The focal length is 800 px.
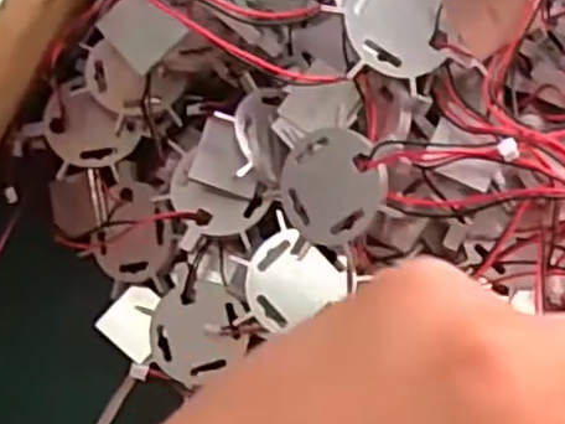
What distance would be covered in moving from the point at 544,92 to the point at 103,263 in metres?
0.15

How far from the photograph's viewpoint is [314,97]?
0.23 metres

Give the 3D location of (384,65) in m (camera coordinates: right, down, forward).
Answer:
(0.029, -0.040, 0.219)

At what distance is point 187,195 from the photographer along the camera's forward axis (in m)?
0.25

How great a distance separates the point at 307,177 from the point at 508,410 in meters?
0.12

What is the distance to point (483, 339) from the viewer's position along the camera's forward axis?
0.12 meters

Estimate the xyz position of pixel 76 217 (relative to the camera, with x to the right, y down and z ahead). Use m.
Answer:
(-0.066, 0.002, 0.267)

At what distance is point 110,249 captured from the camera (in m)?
0.27

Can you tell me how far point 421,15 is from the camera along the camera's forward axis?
8.61 inches

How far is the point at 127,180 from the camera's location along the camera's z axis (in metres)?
0.27

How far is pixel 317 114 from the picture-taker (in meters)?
0.23

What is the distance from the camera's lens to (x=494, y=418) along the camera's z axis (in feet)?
0.39

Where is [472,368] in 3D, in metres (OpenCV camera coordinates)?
(0.030, 0.024, 0.121)

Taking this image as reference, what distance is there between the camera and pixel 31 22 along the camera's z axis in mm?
218
